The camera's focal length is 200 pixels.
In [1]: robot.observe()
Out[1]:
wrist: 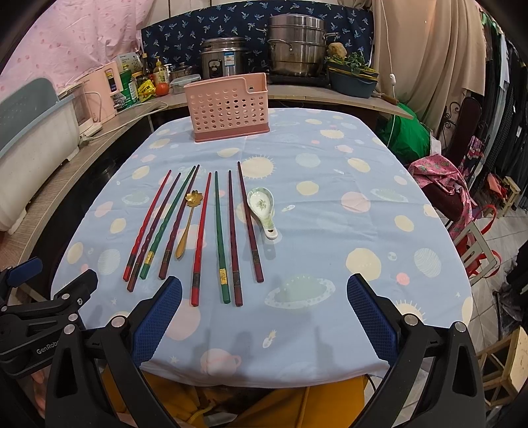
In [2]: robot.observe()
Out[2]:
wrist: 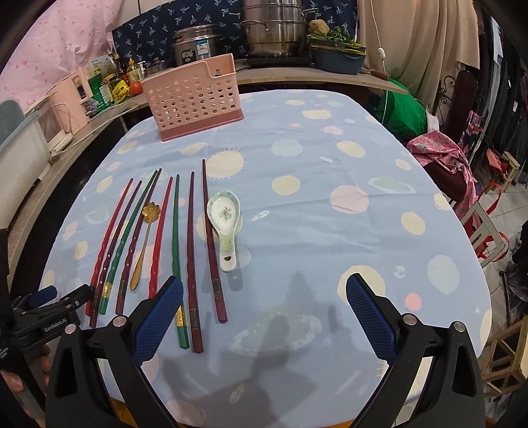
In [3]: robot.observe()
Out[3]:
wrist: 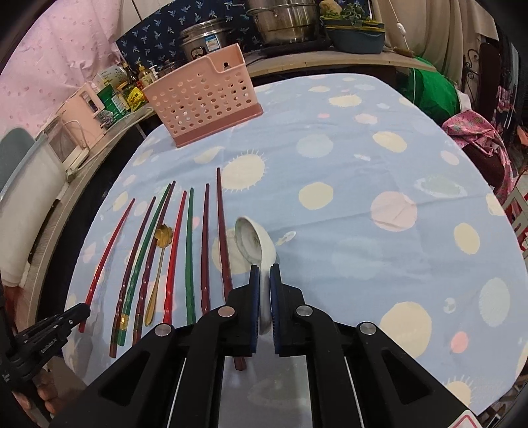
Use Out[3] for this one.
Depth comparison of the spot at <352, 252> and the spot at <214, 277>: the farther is the spot at <214, 277>.
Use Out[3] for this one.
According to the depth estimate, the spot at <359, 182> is 7 in from the camera.
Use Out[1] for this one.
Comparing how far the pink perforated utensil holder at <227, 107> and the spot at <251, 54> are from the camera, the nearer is the pink perforated utensil holder at <227, 107>.
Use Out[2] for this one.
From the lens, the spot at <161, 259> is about 8 in away.
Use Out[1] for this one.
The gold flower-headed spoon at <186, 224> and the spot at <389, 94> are 50 in apart.
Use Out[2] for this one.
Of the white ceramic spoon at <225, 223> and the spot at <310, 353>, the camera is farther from the white ceramic spoon at <225, 223>.
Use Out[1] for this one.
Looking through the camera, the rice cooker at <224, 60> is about 29 in away.
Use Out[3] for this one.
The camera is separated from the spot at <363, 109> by 11 in.
